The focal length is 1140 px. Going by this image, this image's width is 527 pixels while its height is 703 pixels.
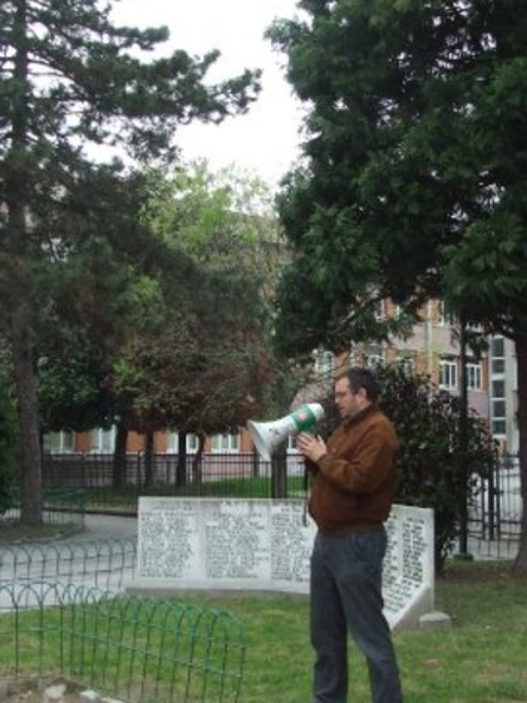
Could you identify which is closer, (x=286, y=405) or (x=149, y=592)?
(x=149, y=592)

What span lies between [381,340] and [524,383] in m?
2.26

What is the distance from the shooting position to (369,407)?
255 inches

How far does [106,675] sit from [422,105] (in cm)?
864

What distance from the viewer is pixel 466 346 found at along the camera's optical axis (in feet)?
53.4

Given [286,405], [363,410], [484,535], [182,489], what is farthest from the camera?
[182,489]

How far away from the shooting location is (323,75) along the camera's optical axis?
14.4m

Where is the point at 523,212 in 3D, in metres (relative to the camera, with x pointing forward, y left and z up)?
(12.90, -2.95, 1.58)

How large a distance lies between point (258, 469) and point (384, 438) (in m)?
23.7

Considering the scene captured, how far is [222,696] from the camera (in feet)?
24.6

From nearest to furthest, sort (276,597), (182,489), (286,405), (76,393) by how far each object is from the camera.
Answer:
(276,597)
(286,405)
(182,489)
(76,393)

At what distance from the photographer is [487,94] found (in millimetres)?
12753

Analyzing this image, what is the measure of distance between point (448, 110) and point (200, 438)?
76.5ft

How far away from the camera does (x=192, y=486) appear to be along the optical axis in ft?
108

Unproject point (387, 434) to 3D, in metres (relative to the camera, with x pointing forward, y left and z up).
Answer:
(6.29, -0.69, -0.46)

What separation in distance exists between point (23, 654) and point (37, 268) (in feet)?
42.2

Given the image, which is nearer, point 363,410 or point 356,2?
point 363,410

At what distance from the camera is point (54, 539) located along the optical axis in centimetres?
2197

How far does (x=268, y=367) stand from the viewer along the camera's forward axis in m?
28.5

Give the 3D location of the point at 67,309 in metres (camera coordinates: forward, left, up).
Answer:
(22.73, 3.87, 0.84)

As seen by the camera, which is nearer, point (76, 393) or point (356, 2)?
point (356, 2)

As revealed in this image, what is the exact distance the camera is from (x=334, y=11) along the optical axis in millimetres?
14220

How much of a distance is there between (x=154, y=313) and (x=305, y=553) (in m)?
12.9
